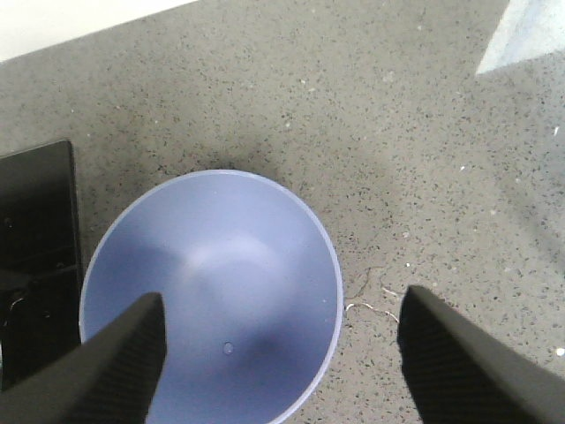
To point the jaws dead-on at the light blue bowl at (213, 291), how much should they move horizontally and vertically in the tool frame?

Move 5.0 centimeters to the left and 9.8 centimeters down.

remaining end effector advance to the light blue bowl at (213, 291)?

Still 17.0 centimeters.

